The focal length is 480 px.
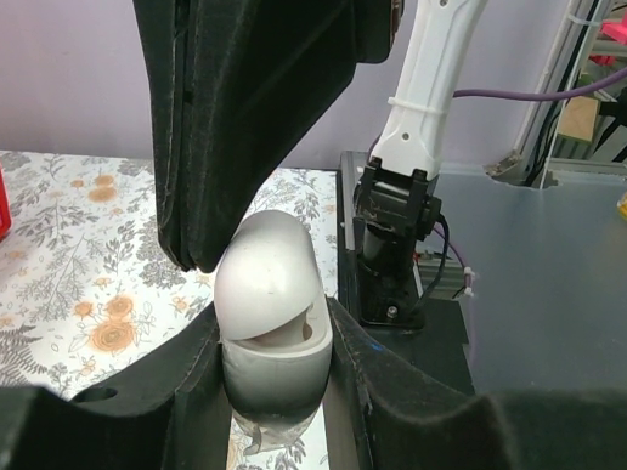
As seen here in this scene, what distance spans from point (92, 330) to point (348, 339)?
453mm

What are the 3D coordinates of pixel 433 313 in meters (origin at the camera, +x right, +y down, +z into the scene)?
(0.134, 0.089, 0.543)

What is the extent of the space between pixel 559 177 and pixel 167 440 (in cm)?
87.7

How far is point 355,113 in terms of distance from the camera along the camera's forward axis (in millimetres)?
785

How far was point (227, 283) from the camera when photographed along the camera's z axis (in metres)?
0.105

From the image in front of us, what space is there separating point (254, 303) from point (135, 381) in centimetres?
3.1

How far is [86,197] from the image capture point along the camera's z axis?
0.675 meters

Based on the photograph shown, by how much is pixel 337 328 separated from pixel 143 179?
67.9 cm

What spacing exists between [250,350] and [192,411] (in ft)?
0.121

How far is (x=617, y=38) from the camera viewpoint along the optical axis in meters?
1.254

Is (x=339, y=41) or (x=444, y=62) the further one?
(x=444, y=62)

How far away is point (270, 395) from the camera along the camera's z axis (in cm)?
9.6

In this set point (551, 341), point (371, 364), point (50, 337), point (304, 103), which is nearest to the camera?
point (371, 364)

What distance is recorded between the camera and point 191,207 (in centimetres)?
10.9

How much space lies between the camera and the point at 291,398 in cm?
9.7

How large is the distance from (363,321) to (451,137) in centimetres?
42.2

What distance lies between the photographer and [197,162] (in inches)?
4.16

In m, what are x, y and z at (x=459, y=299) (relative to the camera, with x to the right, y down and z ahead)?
(0.170, 0.075, 0.566)

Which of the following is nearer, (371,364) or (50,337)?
(371,364)

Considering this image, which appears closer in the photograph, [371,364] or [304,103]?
[371,364]

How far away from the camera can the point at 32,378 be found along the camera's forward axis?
1.414ft

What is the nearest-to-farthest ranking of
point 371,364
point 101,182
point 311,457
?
1. point 371,364
2. point 311,457
3. point 101,182

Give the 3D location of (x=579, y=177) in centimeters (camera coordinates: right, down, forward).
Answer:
(43.9, -9.4, 81.7)
